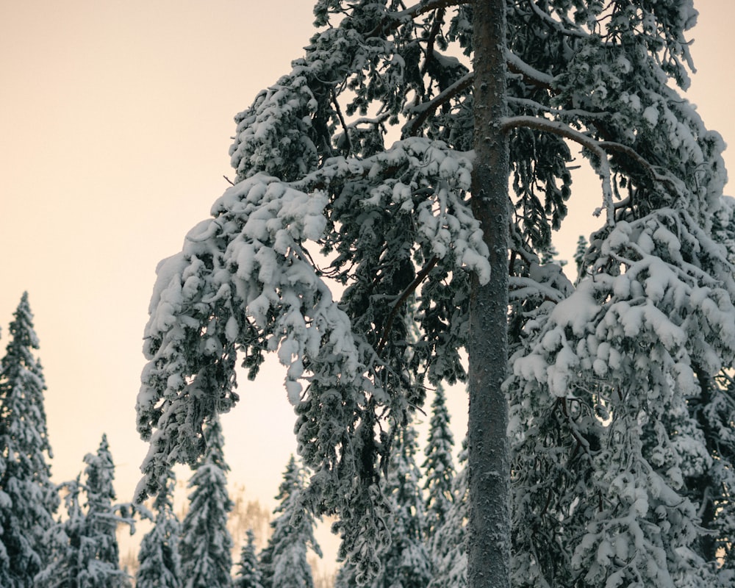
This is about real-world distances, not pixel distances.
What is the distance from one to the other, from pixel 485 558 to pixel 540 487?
218 centimetres

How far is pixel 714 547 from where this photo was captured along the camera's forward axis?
15328 mm

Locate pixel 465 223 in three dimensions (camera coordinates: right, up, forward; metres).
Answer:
(0.93, 0.67, 6.36)

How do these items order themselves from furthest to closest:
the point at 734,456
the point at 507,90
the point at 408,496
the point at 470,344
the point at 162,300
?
the point at 408,496 > the point at 734,456 > the point at 507,90 > the point at 470,344 > the point at 162,300

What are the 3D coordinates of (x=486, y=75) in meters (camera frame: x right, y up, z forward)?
(1.31, 2.41, 7.39)

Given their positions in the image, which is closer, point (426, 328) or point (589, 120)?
point (589, 120)

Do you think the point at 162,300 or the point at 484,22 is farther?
the point at 484,22

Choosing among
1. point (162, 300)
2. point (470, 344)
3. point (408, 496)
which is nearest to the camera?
point (162, 300)

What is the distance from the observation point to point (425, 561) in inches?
1051

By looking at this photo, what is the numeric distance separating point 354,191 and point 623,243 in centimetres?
290

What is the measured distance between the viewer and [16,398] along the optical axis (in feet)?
75.2

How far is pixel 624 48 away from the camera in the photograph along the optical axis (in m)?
7.21

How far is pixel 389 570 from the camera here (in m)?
26.4

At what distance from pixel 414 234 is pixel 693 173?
9.99 feet

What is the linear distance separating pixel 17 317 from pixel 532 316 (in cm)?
2212

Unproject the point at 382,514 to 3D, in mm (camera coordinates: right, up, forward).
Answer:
(186, -2730, 8289)

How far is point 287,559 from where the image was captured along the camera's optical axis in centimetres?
3186

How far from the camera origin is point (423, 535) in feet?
99.0

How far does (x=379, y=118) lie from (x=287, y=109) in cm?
226

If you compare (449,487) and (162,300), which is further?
(449,487)

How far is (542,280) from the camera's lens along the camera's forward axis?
8305mm

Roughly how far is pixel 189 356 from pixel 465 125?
483cm

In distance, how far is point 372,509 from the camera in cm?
815
